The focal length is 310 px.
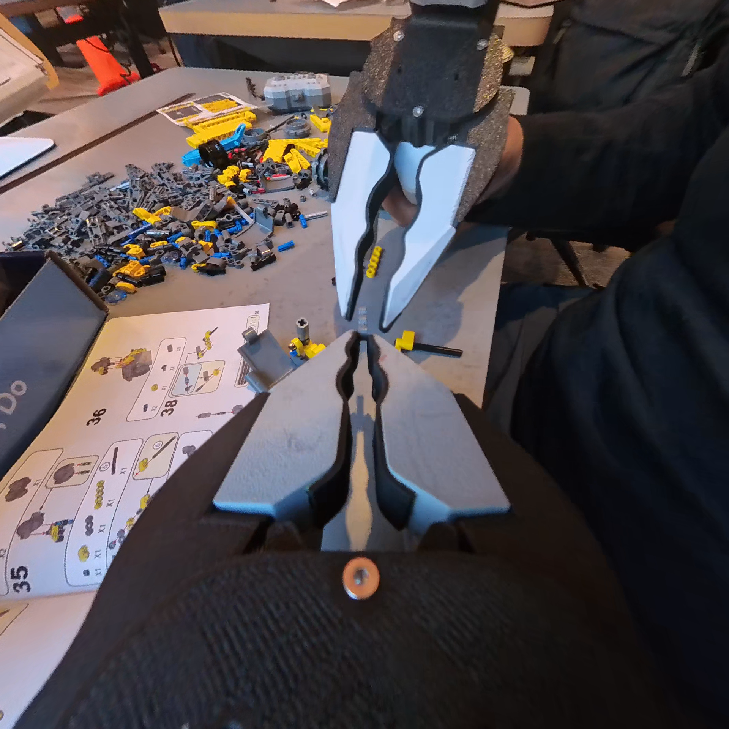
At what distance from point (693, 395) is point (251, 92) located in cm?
75.0

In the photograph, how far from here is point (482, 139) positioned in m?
0.157

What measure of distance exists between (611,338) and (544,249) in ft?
4.571

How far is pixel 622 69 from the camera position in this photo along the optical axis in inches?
27.88

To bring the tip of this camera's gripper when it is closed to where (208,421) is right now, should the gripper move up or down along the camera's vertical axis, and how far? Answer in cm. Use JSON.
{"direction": "down", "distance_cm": 4.9}

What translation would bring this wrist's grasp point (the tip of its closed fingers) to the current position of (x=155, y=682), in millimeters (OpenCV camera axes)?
(-27, 56, -112)

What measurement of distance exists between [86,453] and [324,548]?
142 mm

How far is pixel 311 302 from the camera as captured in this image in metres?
0.250

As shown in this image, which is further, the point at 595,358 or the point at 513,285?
the point at 513,285

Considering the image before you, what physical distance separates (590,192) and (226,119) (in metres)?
0.476

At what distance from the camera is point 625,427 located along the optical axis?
175mm

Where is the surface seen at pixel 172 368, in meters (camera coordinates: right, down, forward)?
(-0.134, 0.003, 0.214)

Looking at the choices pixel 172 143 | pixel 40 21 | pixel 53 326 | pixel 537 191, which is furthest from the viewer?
pixel 40 21

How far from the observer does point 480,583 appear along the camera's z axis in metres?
0.049

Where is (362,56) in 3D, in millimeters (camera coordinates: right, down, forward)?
(-3, -589, 585)

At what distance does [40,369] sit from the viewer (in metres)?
0.189

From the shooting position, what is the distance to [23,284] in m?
0.211

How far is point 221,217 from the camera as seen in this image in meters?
0.315

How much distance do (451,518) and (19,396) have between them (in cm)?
24.4

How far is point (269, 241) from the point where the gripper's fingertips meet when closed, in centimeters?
18.9

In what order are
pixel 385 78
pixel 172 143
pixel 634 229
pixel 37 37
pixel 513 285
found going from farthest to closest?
pixel 37 37
pixel 172 143
pixel 513 285
pixel 634 229
pixel 385 78

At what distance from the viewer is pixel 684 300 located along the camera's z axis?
6.50 inches

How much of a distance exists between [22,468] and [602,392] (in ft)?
1.106

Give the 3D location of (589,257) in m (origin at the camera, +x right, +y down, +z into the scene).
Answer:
(0.949, -0.450, 1.288)

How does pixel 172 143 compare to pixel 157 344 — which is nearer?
pixel 157 344

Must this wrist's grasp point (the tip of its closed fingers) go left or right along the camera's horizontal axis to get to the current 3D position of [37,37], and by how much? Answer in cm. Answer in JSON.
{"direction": "left", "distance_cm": 137.8}

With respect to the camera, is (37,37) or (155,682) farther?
(37,37)
